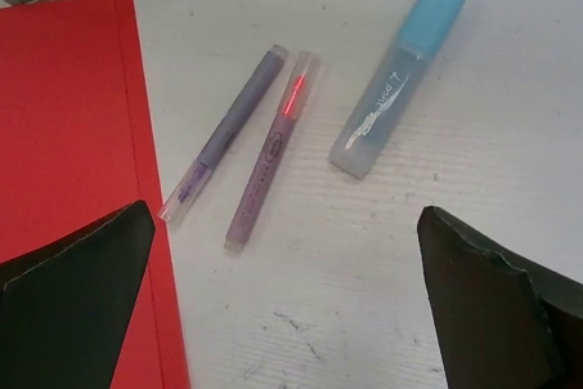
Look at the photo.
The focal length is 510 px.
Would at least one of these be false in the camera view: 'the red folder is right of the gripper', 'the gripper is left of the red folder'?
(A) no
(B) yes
B
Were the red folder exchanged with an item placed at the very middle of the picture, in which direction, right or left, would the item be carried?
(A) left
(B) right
A
